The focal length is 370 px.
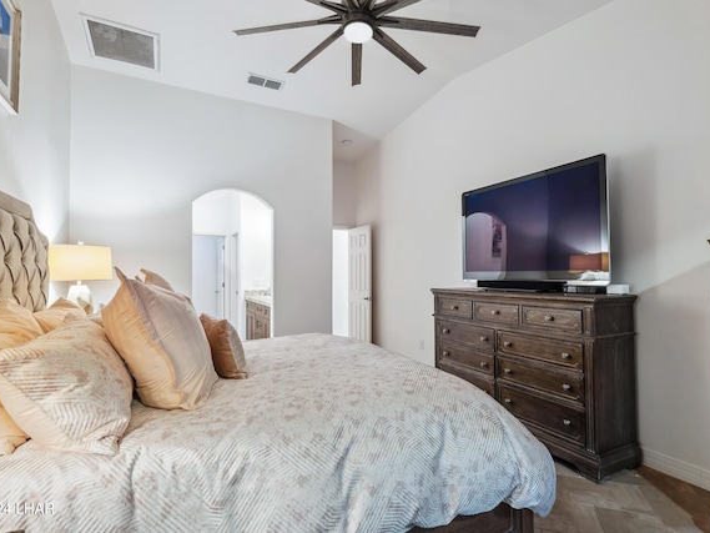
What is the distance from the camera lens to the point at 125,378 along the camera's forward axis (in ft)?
3.97

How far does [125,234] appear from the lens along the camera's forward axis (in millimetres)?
3641

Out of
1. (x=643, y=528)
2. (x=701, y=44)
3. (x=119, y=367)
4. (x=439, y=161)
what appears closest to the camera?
(x=119, y=367)

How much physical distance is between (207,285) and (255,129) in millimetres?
3587

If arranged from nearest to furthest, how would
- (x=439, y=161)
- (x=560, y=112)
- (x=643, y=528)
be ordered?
1. (x=643, y=528)
2. (x=560, y=112)
3. (x=439, y=161)

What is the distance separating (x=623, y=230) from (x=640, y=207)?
168 mm

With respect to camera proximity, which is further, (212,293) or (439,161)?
(212,293)

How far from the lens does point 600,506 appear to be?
74.2 inches

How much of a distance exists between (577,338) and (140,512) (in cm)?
223

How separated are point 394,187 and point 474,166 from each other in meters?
1.51

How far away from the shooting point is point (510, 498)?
4.11 feet

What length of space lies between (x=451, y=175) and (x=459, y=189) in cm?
22

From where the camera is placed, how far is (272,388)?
1418mm

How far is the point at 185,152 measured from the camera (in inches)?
152

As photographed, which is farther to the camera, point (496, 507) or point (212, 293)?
point (212, 293)

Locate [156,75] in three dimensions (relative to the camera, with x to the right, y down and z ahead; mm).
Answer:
(-1909, -1843, 3625)

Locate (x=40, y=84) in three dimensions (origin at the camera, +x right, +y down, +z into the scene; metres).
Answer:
(-2.04, -1.18, 2.46)

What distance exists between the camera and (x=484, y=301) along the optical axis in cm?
276

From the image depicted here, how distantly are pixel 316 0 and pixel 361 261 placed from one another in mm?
3886

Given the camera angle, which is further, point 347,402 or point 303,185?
point 303,185

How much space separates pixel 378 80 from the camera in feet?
12.1

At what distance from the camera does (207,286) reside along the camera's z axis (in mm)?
6807

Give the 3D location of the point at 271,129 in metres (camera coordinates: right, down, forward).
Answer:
(-0.95, -1.57, 4.26)
